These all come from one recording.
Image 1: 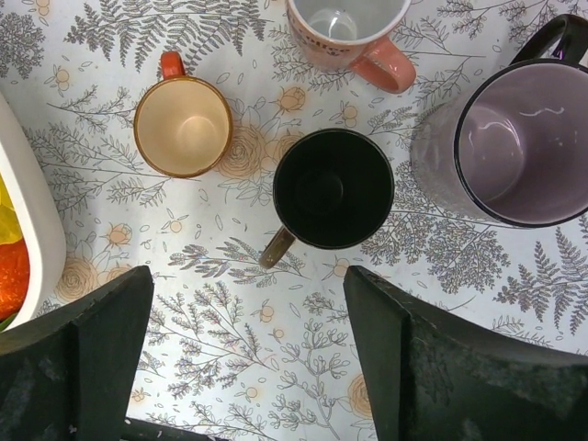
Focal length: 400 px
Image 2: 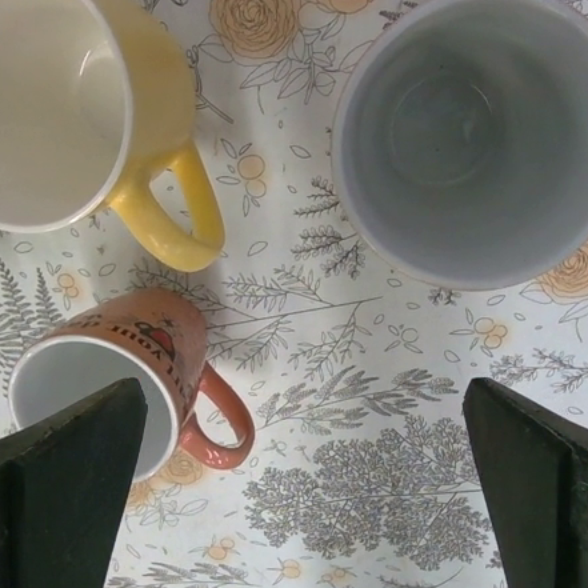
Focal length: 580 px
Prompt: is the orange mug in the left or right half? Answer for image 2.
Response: left

